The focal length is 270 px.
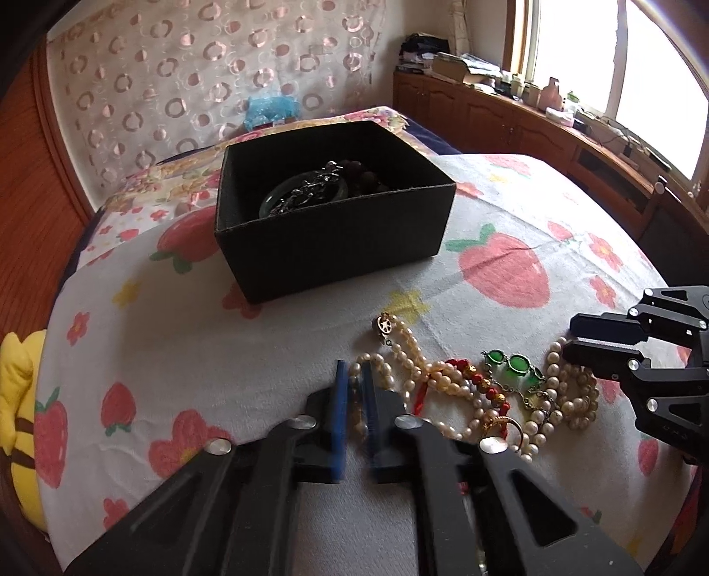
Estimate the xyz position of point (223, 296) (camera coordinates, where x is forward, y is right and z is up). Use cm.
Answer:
(16.0, -8.3, 0.3)

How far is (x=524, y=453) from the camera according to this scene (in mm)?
100

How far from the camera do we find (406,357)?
13.2cm

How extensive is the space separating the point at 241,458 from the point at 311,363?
7.3 centimetres

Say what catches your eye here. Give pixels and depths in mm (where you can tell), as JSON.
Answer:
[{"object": "strawberry-print bed cover", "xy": [177, 346], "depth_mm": 138}, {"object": "glass bangle", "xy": [275, 197]}, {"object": "pearl necklace", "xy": [411, 349]}]

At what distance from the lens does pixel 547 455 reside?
9.7cm

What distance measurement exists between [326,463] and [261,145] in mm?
220

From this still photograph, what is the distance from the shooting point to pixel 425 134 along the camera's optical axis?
1.028 metres

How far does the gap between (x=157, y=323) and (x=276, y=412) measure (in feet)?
0.346

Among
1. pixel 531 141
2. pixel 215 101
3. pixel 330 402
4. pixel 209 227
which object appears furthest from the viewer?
pixel 215 101

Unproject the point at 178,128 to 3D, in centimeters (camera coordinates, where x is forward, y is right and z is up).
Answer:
(128.1, -119.4, 117.1)

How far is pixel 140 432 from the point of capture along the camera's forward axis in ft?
0.340

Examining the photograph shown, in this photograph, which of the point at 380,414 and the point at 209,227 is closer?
the point at 380,414

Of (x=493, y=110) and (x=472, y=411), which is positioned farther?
(x=493, y=110)

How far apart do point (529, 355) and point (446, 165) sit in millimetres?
228

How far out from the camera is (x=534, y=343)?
0.451ft

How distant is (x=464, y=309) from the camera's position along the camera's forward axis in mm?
153

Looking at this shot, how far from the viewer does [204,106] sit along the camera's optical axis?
4.140 ft
